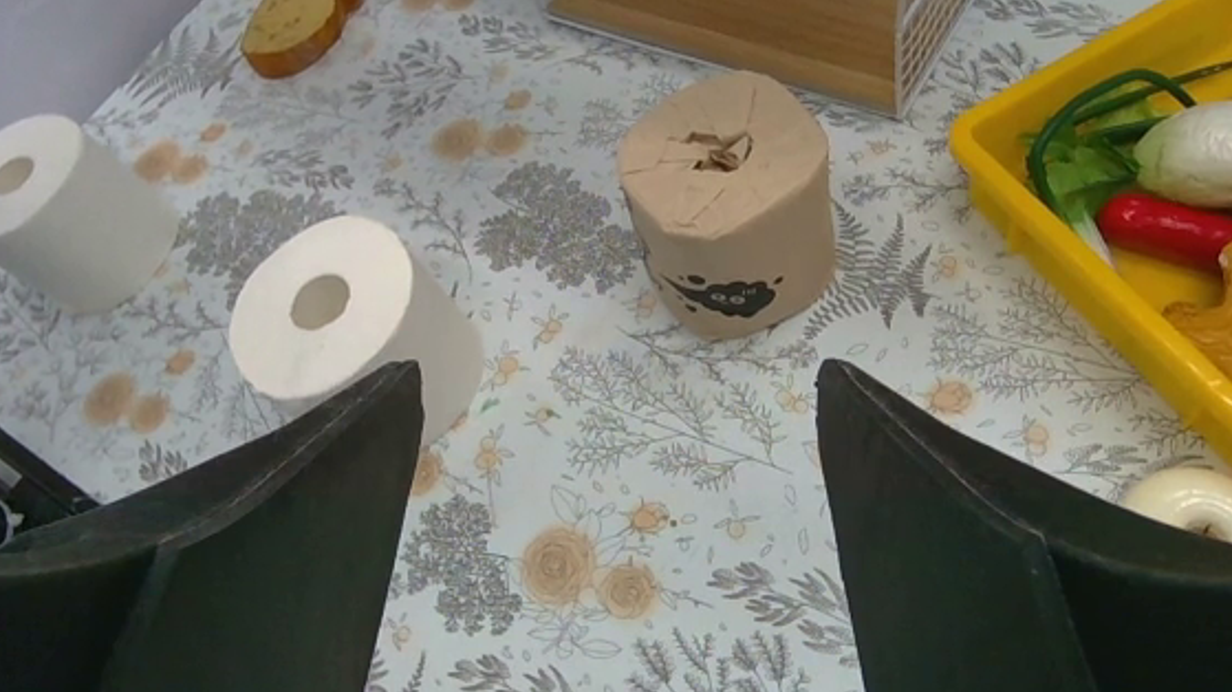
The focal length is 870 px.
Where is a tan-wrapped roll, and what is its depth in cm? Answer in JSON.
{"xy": [723, 166], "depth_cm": 44.6}
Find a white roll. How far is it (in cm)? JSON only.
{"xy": [42, 199], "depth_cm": 56.9}
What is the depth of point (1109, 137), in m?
0.48
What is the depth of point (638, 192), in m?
0.44
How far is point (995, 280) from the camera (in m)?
0.48
